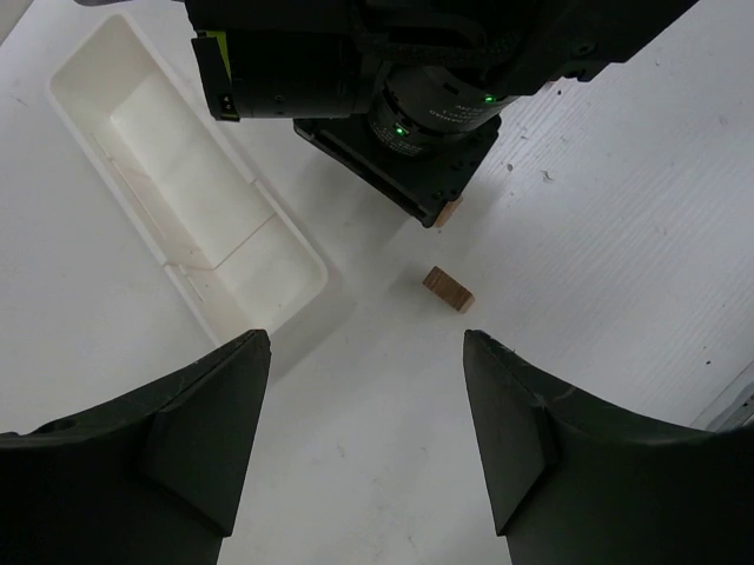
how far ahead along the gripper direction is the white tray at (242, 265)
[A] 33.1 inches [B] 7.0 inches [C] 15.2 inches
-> B
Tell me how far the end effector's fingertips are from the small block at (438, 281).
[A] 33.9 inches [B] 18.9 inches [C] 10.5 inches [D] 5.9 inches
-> D
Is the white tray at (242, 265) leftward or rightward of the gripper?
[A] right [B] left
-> B
